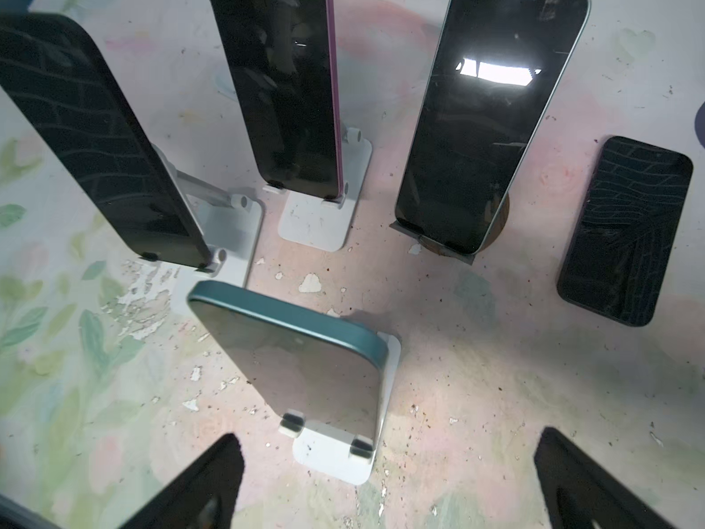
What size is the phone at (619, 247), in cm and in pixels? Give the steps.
Physical size ≈ 14.8 cm
Edge pixels: (600, 314), (650, 145)
Size in pixels = √((650 - 600)² + (314 - 145)²) = 176 px
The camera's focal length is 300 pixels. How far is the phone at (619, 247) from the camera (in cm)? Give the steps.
Depth = focal length × physical size / size in pixels = 300 × 14.8 / 176 = 25.2 cm
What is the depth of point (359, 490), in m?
0.242
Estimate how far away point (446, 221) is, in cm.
22.4
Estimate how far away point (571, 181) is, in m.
0.274
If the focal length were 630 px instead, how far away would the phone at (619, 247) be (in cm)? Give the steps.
Depth = focal length × physical size / size in pixels = 630 × 14.8 / 176 = 53.0 cm
